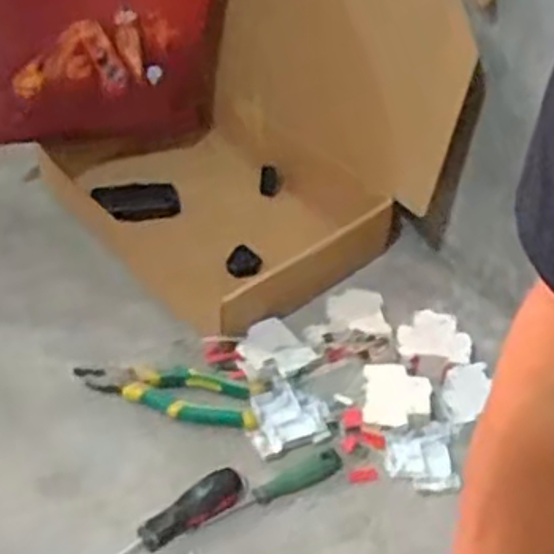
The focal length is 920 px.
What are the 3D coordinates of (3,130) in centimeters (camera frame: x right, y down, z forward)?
(-33.4, -17.9, 111.5)

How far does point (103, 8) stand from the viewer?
3.483 feet

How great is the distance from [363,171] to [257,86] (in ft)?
0.579

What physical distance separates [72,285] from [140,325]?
0.302 ft

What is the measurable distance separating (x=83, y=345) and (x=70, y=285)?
0.279ft

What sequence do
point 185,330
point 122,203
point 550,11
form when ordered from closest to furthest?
point 550,11
point 185,330
point 122,203

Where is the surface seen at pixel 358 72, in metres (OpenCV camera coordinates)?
(0.102, -0.258, 1.158)

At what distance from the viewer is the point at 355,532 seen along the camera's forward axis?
856 millimetres

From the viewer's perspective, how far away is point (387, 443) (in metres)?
0.932

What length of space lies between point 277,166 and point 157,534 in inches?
21.32

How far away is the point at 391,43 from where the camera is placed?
3.773 feet

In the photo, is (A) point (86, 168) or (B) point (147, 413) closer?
(B) point (147, 413)

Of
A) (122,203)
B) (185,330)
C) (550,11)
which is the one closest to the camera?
(550,11)

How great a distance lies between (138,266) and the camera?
3.730 ft

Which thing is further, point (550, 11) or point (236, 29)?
point (236, 29)

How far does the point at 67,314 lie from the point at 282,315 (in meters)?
0.243

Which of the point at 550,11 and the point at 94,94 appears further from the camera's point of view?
the point at 94,94

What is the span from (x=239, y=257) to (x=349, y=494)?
0.337 meters

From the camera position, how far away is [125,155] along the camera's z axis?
124.6 cm

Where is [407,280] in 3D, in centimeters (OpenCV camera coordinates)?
(15.4, 0.5, 109.2)

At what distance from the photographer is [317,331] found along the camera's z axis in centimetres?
102.5

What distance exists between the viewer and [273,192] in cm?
120.4

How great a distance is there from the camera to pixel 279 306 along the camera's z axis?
1.016 m
